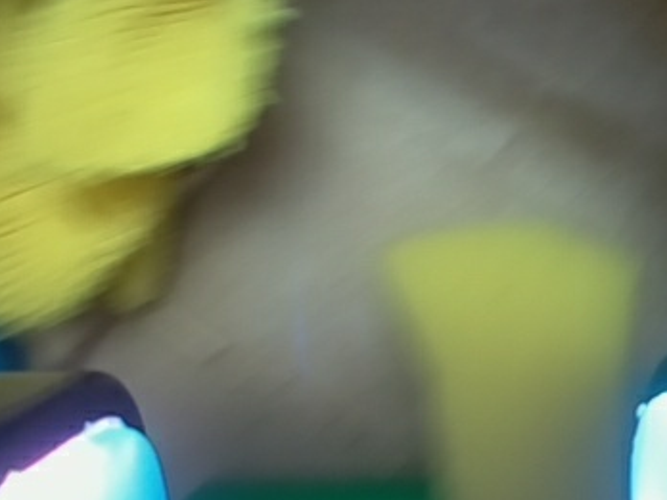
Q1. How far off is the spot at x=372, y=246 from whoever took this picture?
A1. ~13.6 cm.

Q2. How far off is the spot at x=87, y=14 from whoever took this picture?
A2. ~10.0 cm.

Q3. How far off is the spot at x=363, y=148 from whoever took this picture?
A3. ~13.7 cm.

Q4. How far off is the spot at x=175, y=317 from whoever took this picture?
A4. ~14.1 cm.

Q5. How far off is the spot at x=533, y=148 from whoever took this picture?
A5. ~12.9 cm.

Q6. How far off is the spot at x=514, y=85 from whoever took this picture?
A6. ~12.7 cm.

